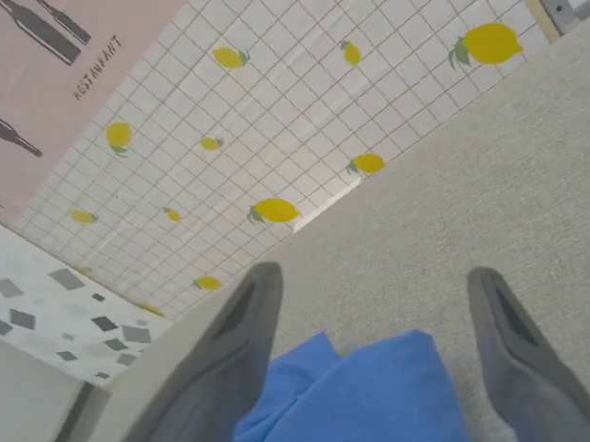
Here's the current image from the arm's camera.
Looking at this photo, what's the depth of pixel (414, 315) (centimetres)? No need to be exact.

27

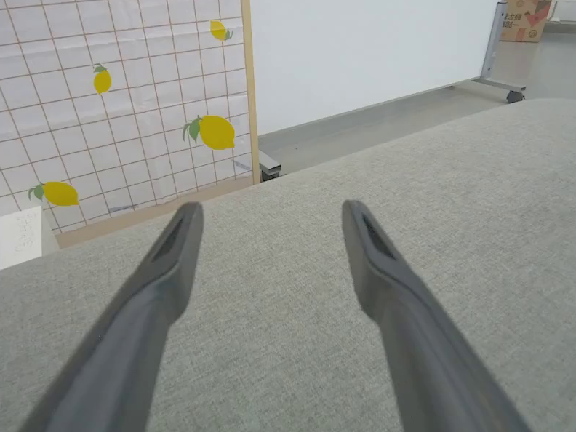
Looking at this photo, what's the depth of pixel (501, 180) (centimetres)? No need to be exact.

31

